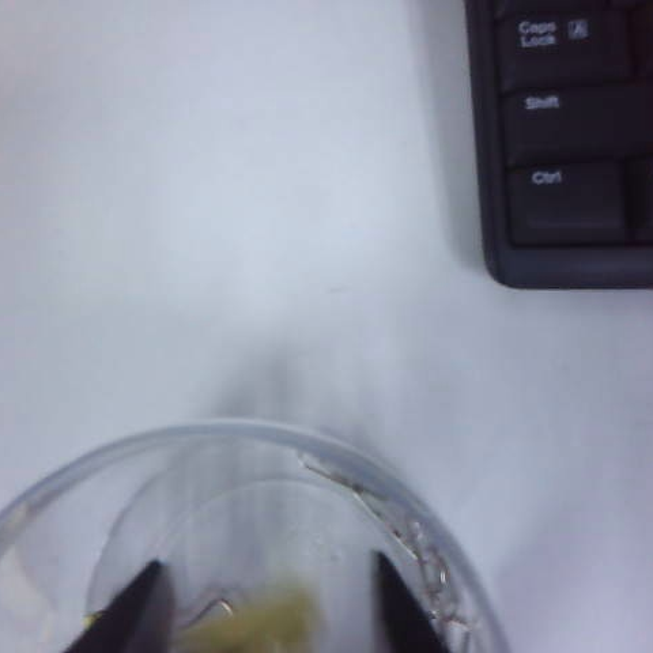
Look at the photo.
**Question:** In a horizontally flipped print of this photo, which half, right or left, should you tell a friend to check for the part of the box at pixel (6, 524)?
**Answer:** Right

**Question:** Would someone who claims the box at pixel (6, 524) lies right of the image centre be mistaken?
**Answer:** Yes

